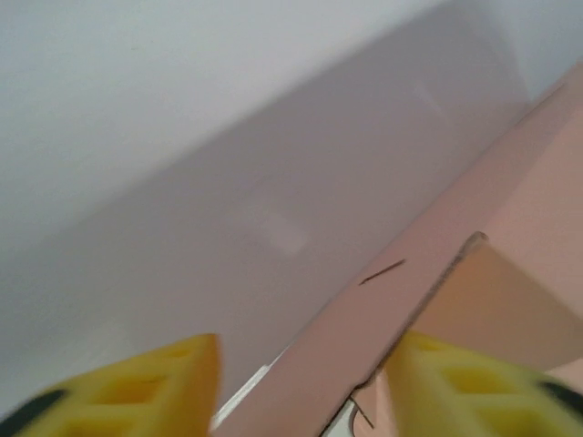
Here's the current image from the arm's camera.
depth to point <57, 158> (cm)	13.5
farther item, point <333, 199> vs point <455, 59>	point <455, 59>
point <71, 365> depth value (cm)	12.9
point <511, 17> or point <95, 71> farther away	point <511, 17>
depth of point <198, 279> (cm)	15.2
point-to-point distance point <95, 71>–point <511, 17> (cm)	29.9
